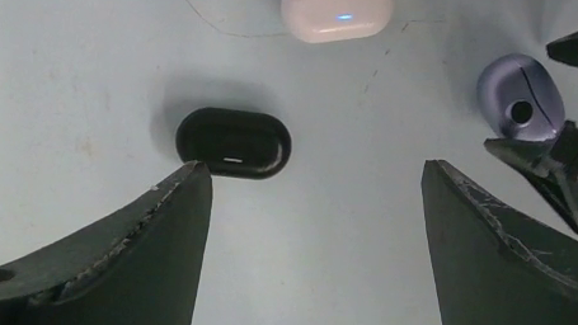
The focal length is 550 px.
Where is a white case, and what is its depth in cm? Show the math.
Pixel: (336, 5)
Opposite edges: (280, 12), (393, 0)
Size in pixels = √((393 - 280)² + (12 - 0)²) = 114 px
Real size ≈ 6.7 cm
Distance from the camera = focal length · real size / size in pixels = 550 · 6.7 / 114 = 32.3 cm
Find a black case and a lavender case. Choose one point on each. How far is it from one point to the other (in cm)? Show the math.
Black case: pixel (234, 141), depth ≈ 31.5 cm
Lavender case: pixel (518, 97), depth ≈ 33.3 cm
Offset in the image plane ≈ 17.2 cm
Depth offset = 33.3 - 31.5 = 1.8 cm
Distance = √(offset in the image plane² + depth offset²) = √(17.2² + 1.8²) = 17.3 cm
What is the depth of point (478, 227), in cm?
9.6
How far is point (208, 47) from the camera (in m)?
0.33
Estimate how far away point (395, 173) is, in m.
0.35
